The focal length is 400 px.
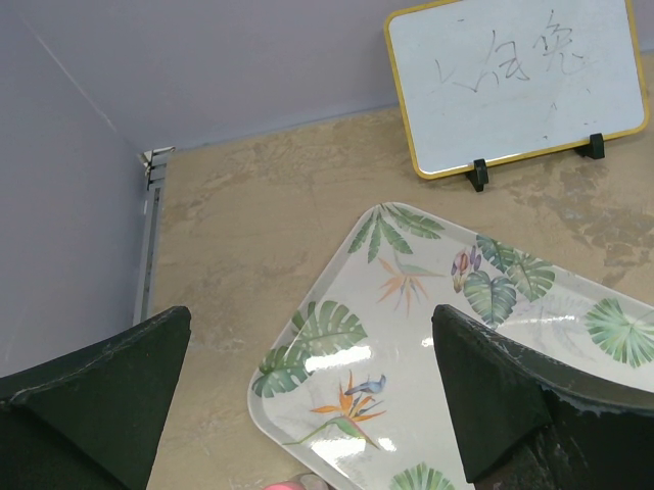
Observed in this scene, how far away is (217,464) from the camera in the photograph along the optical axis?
1.320 feet

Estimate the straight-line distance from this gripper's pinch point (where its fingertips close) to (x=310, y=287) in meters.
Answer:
0.34

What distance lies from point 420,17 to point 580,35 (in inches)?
7.84

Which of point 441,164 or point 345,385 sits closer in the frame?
point 345,385

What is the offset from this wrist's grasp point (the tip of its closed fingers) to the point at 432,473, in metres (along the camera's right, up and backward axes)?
(0.101, -0.183, -0.216)

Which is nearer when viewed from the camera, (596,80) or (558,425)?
(558,425)

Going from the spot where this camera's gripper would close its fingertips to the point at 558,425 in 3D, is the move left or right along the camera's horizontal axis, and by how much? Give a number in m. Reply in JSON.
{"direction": "right", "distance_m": 0.048}

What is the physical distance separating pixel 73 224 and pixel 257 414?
31.5 cm

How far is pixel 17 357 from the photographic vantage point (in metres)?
0.37

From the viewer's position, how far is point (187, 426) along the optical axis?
1.398 feet

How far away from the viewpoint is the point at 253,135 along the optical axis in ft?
2.06

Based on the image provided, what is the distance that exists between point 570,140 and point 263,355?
457 millimetres

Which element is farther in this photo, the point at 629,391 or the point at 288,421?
the point at 288,421

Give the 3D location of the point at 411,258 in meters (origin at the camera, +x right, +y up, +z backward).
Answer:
(0.094, -0.012, -0.475)

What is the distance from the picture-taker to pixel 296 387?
16.65 inches

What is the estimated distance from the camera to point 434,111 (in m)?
0.49

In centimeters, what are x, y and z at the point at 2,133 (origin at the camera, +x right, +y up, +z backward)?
(-33.6, 11.8, -40.1)

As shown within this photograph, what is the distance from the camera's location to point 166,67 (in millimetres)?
534

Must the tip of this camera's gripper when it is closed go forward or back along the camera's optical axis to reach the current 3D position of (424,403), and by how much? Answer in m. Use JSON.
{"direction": "forward", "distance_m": 0.245}

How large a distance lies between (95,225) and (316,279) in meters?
0.30

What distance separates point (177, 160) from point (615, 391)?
650 mm

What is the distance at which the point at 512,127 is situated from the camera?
49.3 cm

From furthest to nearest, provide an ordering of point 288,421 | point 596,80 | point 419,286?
point 596,80
point 419,286
point 288,421

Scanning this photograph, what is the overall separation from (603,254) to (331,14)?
43.8 cm

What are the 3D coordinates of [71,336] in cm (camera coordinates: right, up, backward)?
(-28.9, -9.7, -43.5)

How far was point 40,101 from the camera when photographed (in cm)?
46.0

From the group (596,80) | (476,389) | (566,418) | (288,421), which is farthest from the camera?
(596,80)
